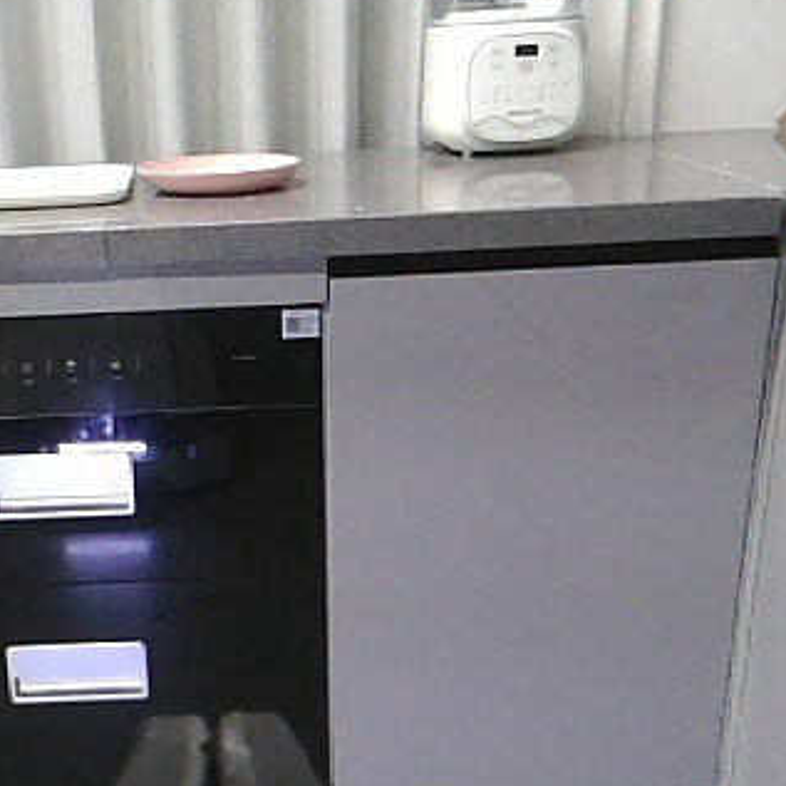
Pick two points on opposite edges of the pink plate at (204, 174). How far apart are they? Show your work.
True size ≈ 17.7 cm
Opposite edges: (142, 174), (293, 174)
Size in the image = 293 − 142 = 151 px
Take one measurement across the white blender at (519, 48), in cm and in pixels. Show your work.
True size ≈ 20.2 cm
Opposite edges: (425, 48), (583, 48)
Size in the image = 583 − 425 = 158 px
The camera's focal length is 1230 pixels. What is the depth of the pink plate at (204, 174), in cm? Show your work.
Distance = focal length × true size / size in the image = 1230 × 17.7 / 151 = 144.2 cm
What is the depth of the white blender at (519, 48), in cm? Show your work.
Distance = focal length × true size / size in the image = 1230 × 20.2 / 158 = 157.3 cm
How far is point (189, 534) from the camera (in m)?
1.38
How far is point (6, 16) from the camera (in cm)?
177.1
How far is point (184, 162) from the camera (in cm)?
155.8
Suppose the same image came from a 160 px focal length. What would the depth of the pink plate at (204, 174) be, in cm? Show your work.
Distance = focal length × true size / size in the image = 160 × 17.7 / 151 = 18.8 cm
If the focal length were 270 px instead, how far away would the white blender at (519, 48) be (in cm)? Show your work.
Distance = focal length × true size / size in the image = 270 × 20.2 / 158 = 34.5 cm
